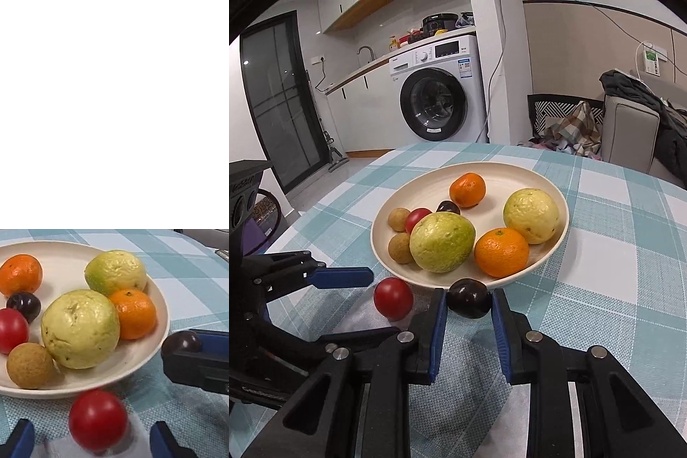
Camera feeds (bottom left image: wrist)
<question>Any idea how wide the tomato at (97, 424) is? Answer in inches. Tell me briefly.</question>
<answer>A gripper closing on the tomato at (97, 424) needs an opening of about 1.2 inches.</answer>
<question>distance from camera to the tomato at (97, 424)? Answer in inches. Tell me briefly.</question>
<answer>From the viewpoint of this photo, the tomato at (97, 424) is 4.4 inches away.</answer>
